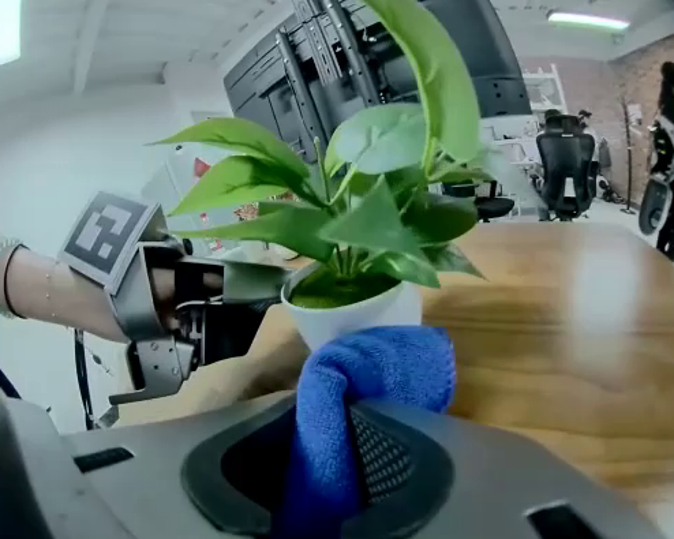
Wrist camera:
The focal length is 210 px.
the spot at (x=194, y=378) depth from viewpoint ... 0.200 m
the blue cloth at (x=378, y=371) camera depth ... 0.097 m
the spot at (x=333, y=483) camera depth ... 0.060 m
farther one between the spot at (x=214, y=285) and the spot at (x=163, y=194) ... the spot at (x=163, y=194)
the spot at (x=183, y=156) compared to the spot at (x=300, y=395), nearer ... the spot at (x=300, y=395)
